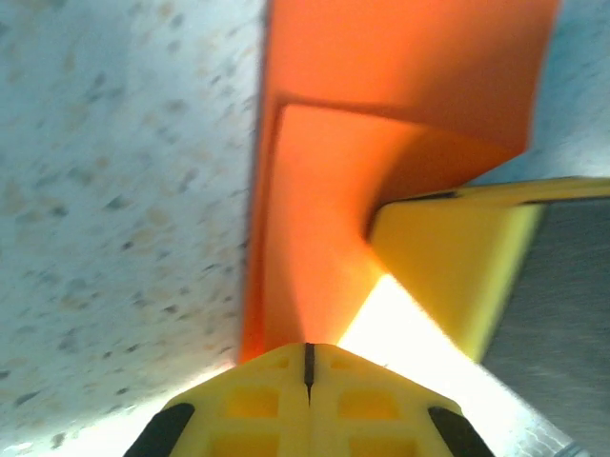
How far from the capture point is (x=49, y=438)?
0.08m

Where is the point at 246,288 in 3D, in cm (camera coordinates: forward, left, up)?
(9.1, 1.4, -1.5)

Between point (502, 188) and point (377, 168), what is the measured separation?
37mm

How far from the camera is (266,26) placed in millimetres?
70

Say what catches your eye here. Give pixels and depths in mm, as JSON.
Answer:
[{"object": "paper", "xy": [323, 190], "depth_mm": 92}, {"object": "table", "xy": [113, 190], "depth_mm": 66}]

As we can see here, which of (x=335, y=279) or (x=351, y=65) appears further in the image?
(x=335, y=279)

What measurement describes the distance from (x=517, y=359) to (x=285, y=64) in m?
0.08

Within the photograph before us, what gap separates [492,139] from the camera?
12.4cm

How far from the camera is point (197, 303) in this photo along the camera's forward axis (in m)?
0.08

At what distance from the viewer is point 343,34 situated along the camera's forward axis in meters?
0.08

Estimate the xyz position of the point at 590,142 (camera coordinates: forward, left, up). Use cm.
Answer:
(16.9, -13.1, 3.9)

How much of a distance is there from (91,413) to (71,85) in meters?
0.07

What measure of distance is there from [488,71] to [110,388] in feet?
0.43

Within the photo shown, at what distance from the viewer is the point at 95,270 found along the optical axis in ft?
0.23

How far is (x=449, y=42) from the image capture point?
9.8 cm

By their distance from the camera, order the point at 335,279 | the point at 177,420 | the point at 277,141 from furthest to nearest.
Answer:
the point at 335,279 > the point at 277,141 > the point at 177,420

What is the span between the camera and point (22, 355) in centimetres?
6.8
